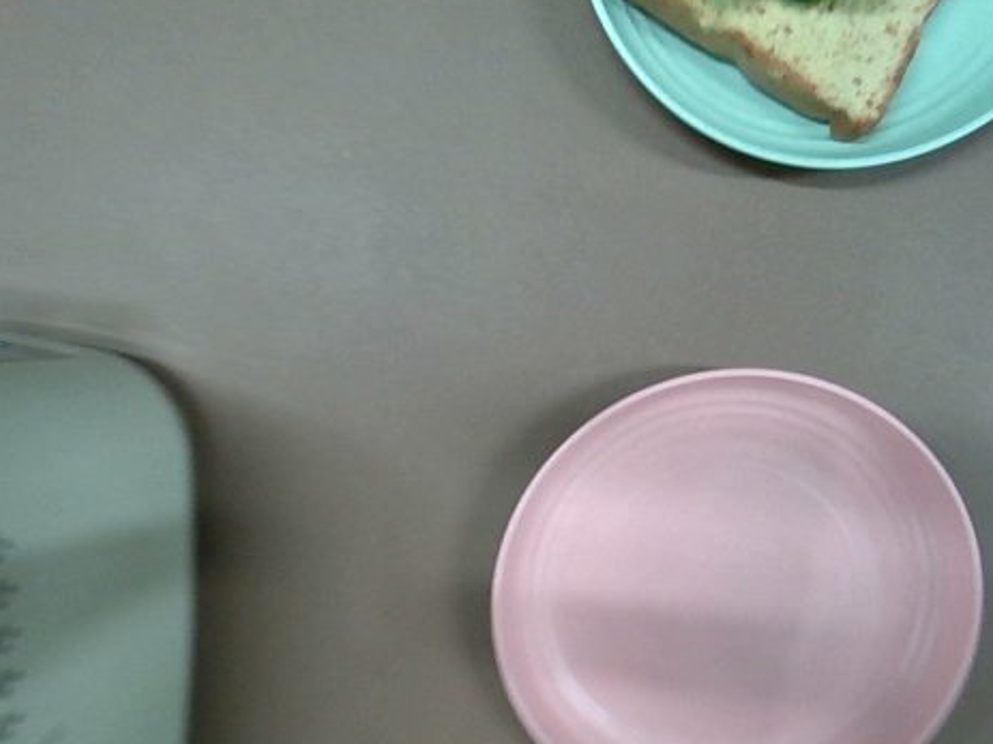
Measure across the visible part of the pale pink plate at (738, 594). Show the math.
Actual span ≈ 20.2 cm
Opposite edges: (491, 615), (983, 583)
Apparent span = √((983 − 491)² + (615 − 583)²) = 493 px
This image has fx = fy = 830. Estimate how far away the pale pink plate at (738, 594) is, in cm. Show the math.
Depth = focal length × actual span ÷ apparent span = 830 × 20.2 ÷ 493 = 34.0 cm
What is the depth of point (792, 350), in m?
0.343
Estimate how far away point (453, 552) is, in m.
0.366
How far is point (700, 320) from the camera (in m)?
0.342
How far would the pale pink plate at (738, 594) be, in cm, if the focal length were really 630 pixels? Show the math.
Depth = focal length × actual span ÷ apparent span = 630 × 20.2 ÷ 493 = 25.8 cm
